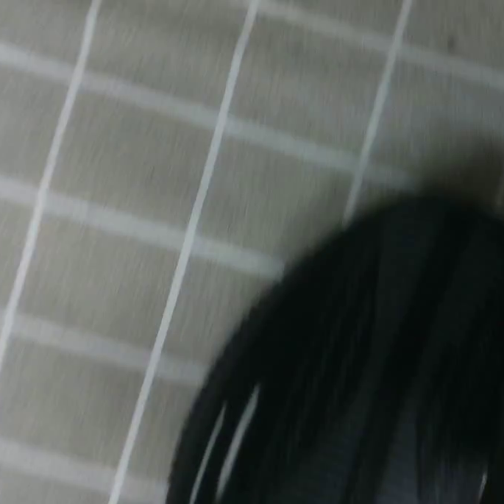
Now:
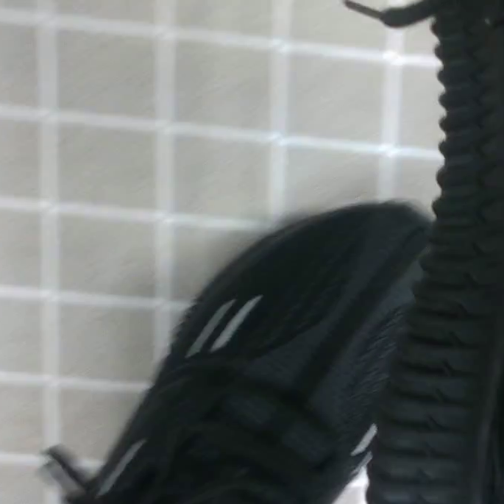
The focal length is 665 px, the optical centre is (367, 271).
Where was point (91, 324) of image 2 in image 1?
out of view
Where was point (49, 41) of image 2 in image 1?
[192, 226]
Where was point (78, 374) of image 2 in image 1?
out of view
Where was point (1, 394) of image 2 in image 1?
out of view
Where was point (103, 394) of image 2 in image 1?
out of view
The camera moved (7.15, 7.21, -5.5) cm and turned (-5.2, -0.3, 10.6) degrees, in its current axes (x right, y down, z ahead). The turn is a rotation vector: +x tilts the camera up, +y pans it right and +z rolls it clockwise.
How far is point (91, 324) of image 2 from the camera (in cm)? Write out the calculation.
In image 1: out of view, so can't triangulate
Depth ≈ 30.2 cm
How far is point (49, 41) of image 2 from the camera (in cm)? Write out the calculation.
In image 1: (192, 226)
Lens distortion: small
Corrected for the turn = (192, 226) rotated by (5.2, 0.3, -10.6) degrees = (183, 198)
Disparity in y = 198 - 41 = 157 px
Pixels from centre = 198 - 271 = -73 px
Depth = (focal length * move down - pixels from centre * move ahead) / disparity = (665 * 7.21 - (-73) * (-5.5)) / 157 = (4794.65 - 401.5) / 157 = 4393.15 / 157 = 28.0 cm
